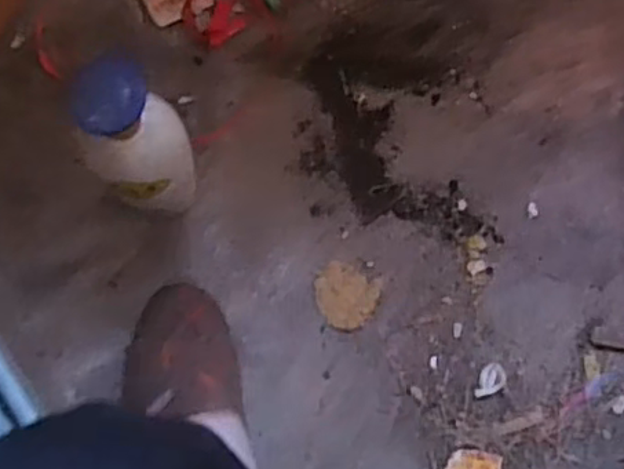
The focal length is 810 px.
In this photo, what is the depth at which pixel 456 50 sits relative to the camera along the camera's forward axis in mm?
816

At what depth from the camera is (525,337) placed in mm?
753

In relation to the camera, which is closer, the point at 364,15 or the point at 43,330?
the point at 43,330

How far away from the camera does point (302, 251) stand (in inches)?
30.23

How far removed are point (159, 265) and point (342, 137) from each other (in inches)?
8.47

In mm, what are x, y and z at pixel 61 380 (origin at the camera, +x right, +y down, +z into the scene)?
(-220, 126, 732)

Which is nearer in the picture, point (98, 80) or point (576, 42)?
point (98, 80)

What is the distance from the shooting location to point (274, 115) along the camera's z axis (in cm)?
79.3

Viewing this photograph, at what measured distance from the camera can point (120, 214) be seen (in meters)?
0.773

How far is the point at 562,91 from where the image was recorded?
80.5cm

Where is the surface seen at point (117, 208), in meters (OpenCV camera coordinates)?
(-0.185, -0.026, 0.773)

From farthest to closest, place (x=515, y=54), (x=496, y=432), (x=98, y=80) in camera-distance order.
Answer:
1. (x=515, y=54)
2. (x=496, y=432)
3. (x=98, y=80)

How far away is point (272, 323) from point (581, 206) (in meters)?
0.319

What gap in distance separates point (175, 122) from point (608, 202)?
0.432m

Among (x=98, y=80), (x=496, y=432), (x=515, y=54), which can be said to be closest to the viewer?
(x=98, y=80)

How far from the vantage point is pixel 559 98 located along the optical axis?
2.634ft

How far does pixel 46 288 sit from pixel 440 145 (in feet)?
1.306

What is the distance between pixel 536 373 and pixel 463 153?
21.7 cm

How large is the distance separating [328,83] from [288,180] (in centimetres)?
10.8

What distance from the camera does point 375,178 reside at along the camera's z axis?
2.586 feet

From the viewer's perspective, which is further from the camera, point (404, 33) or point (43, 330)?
point (404, 33)

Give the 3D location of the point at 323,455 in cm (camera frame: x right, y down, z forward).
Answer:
(1.0, 19.1, 73.3)

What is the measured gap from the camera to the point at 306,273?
2.502 ft
